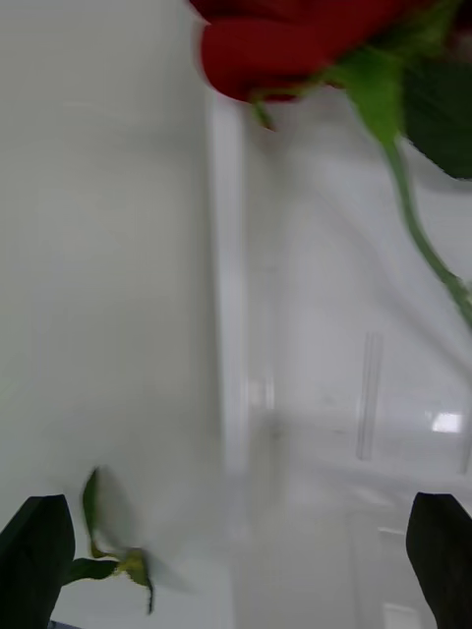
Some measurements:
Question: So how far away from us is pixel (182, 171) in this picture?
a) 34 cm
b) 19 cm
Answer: b

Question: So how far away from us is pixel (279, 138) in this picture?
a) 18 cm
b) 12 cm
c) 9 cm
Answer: a

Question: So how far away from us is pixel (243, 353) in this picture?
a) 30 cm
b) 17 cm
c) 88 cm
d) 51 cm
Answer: b

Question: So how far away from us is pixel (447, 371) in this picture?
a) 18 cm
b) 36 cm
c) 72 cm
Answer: a

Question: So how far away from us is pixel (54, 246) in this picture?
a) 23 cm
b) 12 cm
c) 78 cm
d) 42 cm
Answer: a

